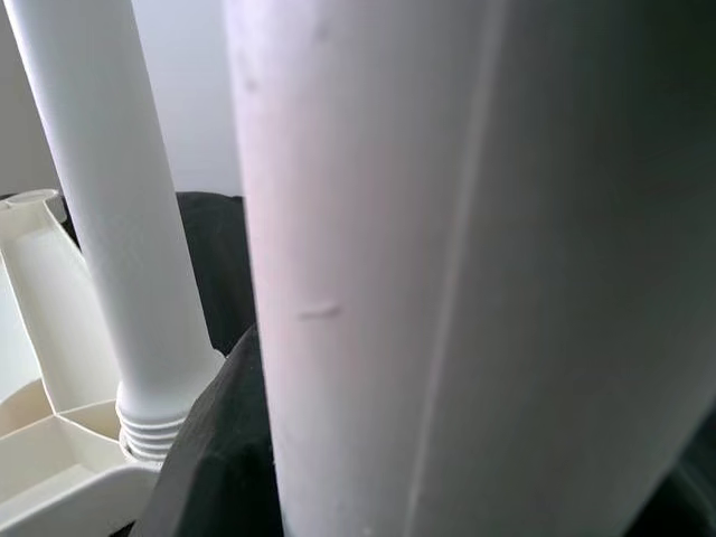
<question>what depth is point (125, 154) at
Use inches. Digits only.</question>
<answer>5.6</answer>
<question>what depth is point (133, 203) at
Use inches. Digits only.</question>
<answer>5.8</answer>
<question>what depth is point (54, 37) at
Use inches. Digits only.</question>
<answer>4.9</answer>
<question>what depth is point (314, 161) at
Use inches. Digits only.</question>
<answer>1.9</answer>
